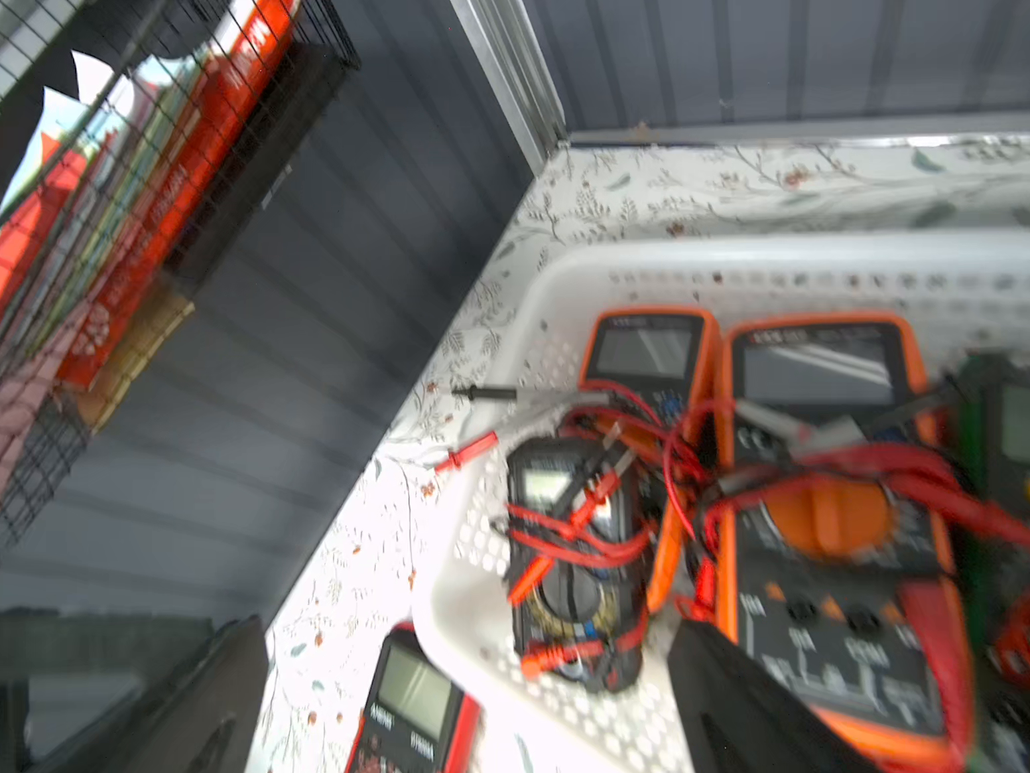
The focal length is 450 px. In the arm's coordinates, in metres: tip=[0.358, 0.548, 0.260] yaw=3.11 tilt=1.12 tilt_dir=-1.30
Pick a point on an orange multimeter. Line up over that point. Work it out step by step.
Orange multimeter: at (820, 523)
Where the gripper would land: (640, 675)
Error right in the image ≈ 0.086 m
Error up in the image ≈ 0.054 m
Image right, in the arm's axes = (cos(yaw), sin(yaw)) = (cos(3.11), sin(3.11)) = (-1.000, 0.032)
Image up, in the arm's axes = (-sin(yaw), cos(yaw)) = (-0.032, -1.000)
Move = error right * image right + error up * image up = 0.086 * (-1.000, 0.032) + 0.054 * (-0.032, -1.000) = (-0.088, -0.051) m
Goal = tip + move = (0.358, 0.548) + (-0.088, -0.051) = (0.270, 0.497) m
Distance to move = sqrt((-0.088)^2 + (-0.051)^2) = 0.102 m
Lined up before moving (within 0.02 m)? 0.102 >= 0.02, so no
